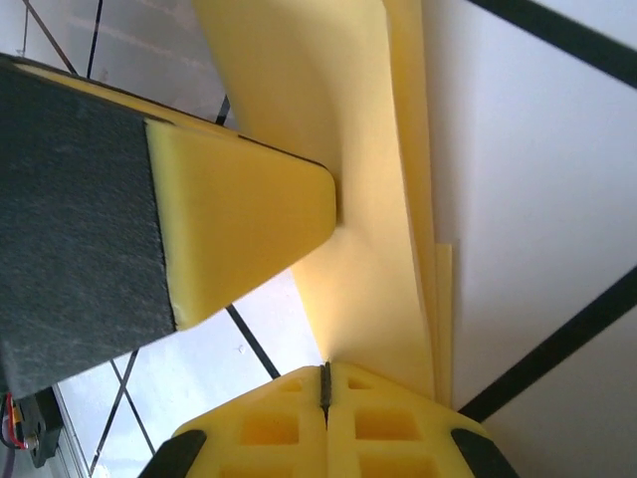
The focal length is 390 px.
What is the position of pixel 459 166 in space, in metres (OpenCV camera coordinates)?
(0.026, -0.014, 0.072)

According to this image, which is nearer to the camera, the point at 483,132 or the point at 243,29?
the point at 483,132

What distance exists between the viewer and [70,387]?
253mm

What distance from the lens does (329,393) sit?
0.08 metres

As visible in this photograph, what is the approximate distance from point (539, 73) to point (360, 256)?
49mm

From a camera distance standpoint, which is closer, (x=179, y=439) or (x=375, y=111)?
(x=179, y=439)

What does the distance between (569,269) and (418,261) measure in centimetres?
2.7

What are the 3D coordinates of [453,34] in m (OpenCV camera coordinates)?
(0.024, -0.037, 0.070)

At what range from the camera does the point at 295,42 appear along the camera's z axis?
97 millimetres

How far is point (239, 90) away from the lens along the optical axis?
4.35 inches

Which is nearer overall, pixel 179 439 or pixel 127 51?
pixel 179 439

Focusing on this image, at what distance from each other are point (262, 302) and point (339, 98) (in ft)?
0.20

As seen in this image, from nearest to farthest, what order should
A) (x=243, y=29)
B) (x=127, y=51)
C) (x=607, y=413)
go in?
(x=607, y=413)
(x=243, y=29)
(x=127, y=51)

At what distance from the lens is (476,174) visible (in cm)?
7.0

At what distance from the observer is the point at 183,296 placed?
0.208 feet

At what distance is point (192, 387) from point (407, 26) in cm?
13.4

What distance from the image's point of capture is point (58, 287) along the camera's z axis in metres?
0.06

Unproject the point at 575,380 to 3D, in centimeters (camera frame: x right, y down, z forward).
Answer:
(4.2, 2.2, 6.3)

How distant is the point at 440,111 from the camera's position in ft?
0.24

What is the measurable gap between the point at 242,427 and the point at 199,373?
8.0 centimetres

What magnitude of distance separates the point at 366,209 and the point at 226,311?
6.2 centimetres

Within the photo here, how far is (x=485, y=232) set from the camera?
0.229 ft

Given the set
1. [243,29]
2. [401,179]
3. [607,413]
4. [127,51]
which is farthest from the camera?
[127,51]
